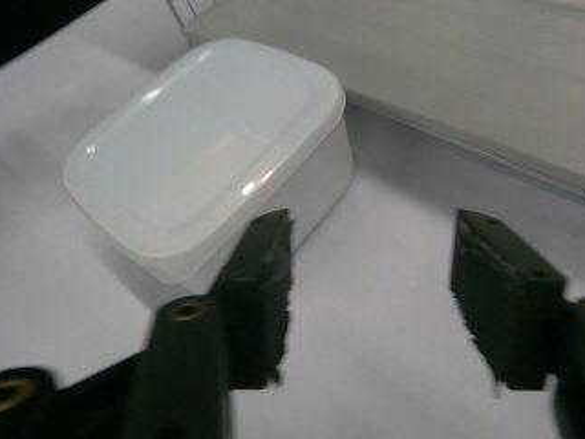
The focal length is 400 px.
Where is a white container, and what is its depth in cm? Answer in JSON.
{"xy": [222, 150], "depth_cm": 18.1}
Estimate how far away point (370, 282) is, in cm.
20.0
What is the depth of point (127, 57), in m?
0.358
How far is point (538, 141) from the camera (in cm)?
20.7
